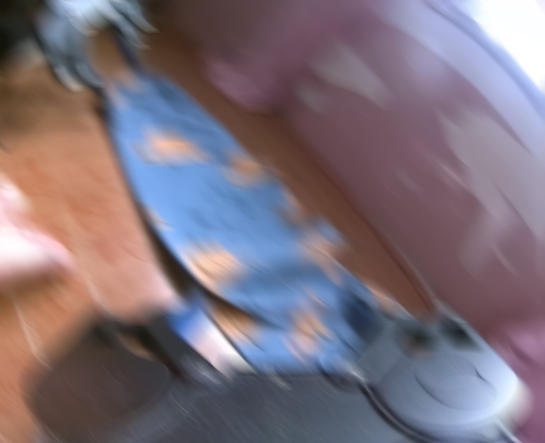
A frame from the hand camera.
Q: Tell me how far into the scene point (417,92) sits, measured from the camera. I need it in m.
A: 0.465
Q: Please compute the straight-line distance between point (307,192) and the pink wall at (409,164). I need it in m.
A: 0.281
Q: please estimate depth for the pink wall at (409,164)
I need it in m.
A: 0.523
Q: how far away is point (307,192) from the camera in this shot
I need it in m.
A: 0.448
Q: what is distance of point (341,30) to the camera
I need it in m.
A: 0.475
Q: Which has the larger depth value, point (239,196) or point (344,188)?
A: point (344,188)
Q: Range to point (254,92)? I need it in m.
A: 0.561
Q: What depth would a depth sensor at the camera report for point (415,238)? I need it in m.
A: 0.552
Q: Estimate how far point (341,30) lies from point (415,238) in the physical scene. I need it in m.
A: 0.557
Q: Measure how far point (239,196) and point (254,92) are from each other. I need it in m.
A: 0.418
